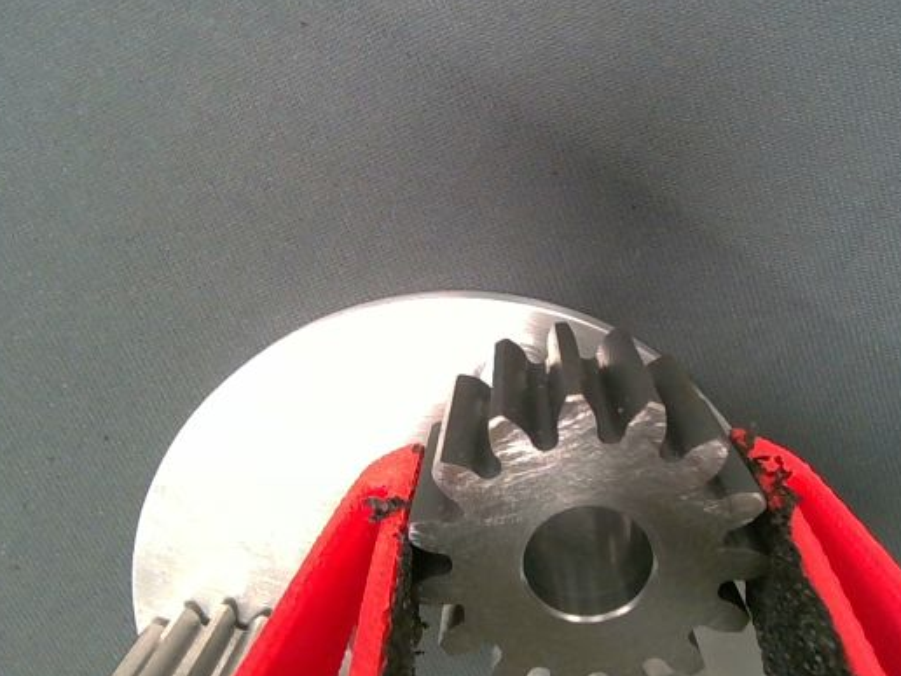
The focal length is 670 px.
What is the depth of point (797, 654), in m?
0.070
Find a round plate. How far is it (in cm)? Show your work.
Pixel: (254, 474)
Edges: (133, 585), (496, 295)
Apparent size = √((496 - 133)² + (585 - 295)²) = 465 px
Real size ≈ 9.7 cm
Depth = focal length × real size / apparent size = 670 × 9.7 / 465 = 14.0 cm
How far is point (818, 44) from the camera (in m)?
0.127
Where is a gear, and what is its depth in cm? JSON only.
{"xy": [587, 503], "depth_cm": 7.4}
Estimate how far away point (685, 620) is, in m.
0.080
